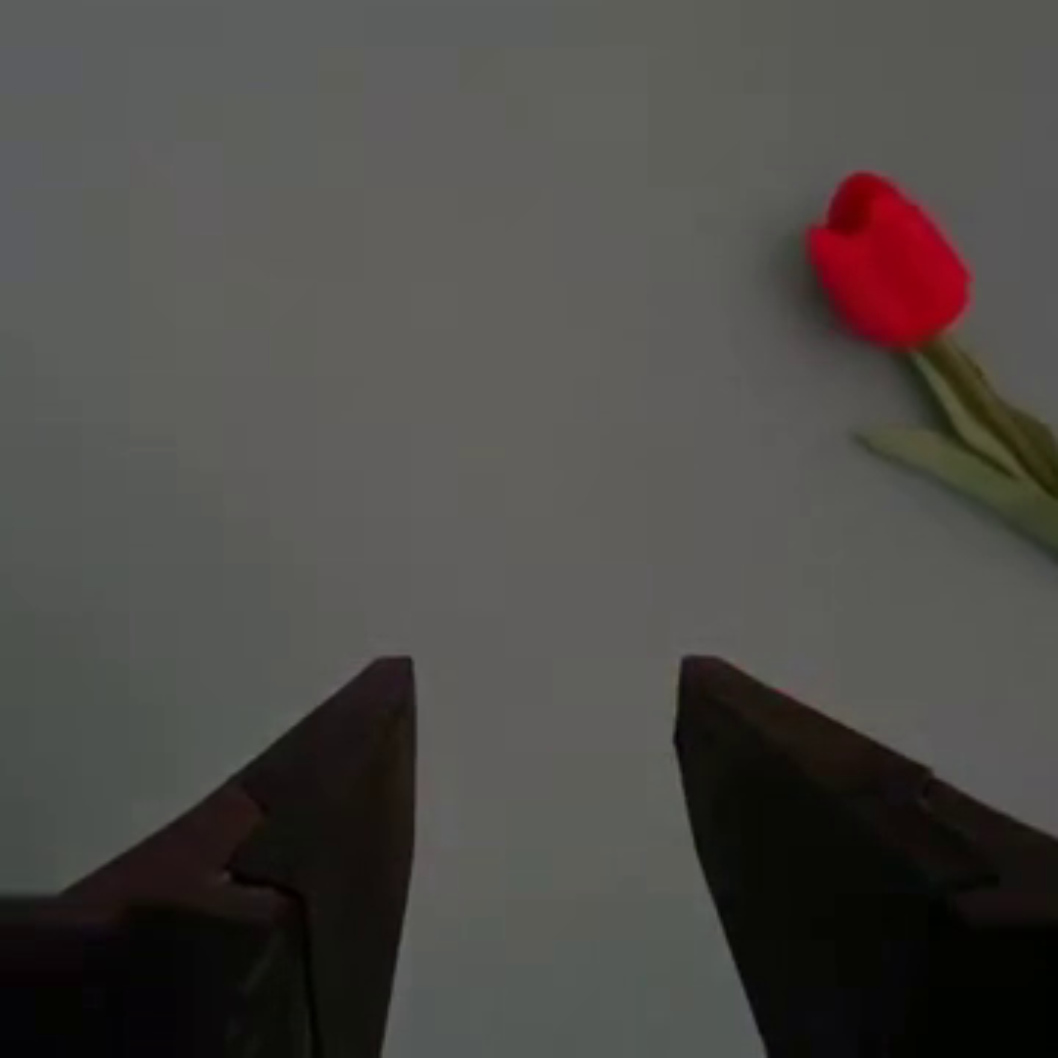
Check the length of the red tulip located at x=891, y=274. Measure in mm.

44

How far into the scene is the red tulip located at x=891, y=274, counting from the camera in mm?

249

